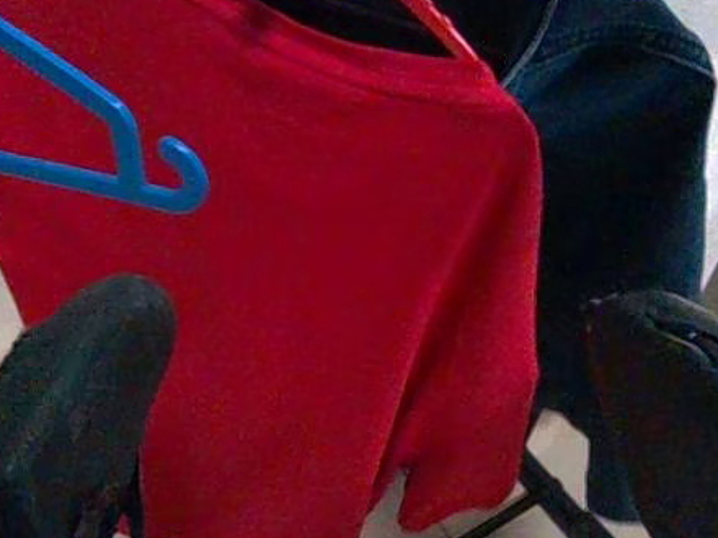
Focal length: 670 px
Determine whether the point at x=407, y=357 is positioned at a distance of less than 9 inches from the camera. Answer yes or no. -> No.
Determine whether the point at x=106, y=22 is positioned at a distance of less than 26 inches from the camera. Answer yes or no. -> Yes.
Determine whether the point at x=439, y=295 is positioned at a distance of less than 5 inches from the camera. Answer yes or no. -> No.
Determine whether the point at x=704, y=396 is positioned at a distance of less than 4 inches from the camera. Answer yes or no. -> Yes.
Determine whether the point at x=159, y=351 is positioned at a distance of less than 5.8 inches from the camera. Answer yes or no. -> Yes.
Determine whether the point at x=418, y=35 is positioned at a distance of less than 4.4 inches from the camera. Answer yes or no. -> No.
